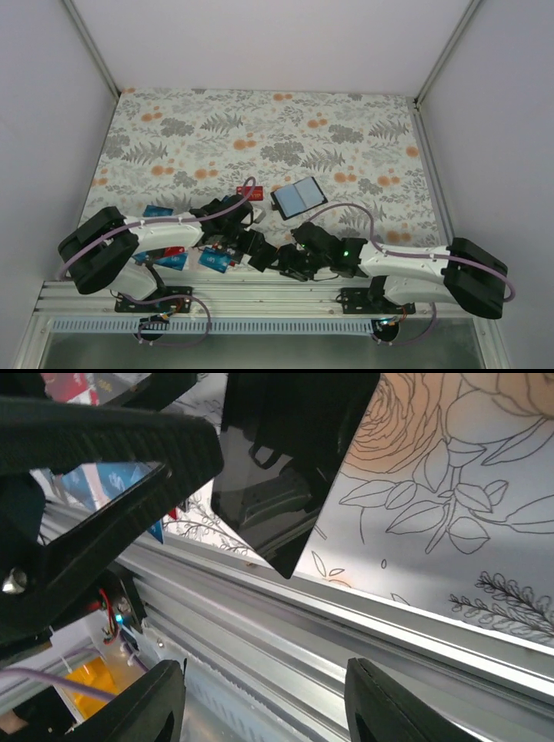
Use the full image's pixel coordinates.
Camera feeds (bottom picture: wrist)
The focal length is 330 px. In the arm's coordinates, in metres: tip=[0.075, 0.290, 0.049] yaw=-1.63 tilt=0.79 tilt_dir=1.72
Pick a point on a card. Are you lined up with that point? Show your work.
Card: pixel (273, 503)
Where the gripper would land if lowered vertically: (356, 603)
Offset right in the picture ≈ -0.040 m
Offset up in the picture ≈ 0.029 m
Picture right, in the arm's axes = (cos(yaw), sin(yaw)) = (cos(-1.63), sin(-1.63)) = (-0.059, -0.998)
Picture up, in the arm's axes = (-sin(yaw), cos(yaw)) = (0.998, -0.059)
Move = offset right * picture right + offset up * picture up = -0.040 * (-0.059, -0.998) + 0.029 * (0.998, -0.059) = (0.031, 0.038) m
New position = tip + move = (0.075, 0.290) + (0.031, 0.038) = (0.106, 0.328) m
Length of the move = sqrt(0.031^2 + 0.038^2) = 0.049 m
Lined up (within 0.02 m)? 0.049 >= 0.02, so no
